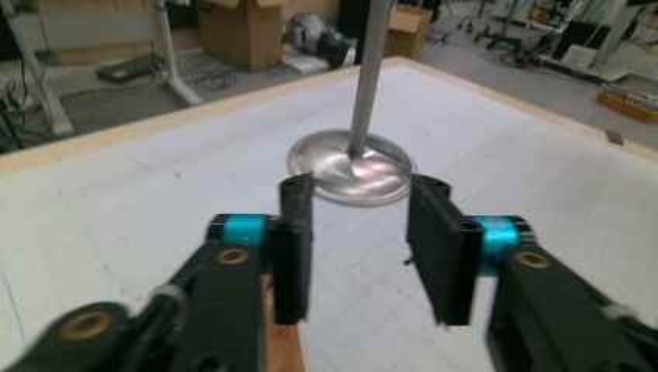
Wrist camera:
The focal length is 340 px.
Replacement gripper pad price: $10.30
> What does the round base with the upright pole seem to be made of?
It seems to be made of shiny metal.
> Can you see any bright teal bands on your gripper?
Yes, there are bright teal bands on my gripper.
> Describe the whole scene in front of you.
My dark gripper fingers are open over a white tabletop with a light wooden edge, and a metal pole on a round base stands on it. Part of a reddish-brown object shows below my left finger. Behind the table is a cluttered room with cardboard boxes, cables and equipment on a grey floor.
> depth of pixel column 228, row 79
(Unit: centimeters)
About 218.8 centimeters
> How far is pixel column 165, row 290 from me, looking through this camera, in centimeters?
About 6.3 centimeters
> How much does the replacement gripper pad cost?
The replacement gripper pad costs $10.30.
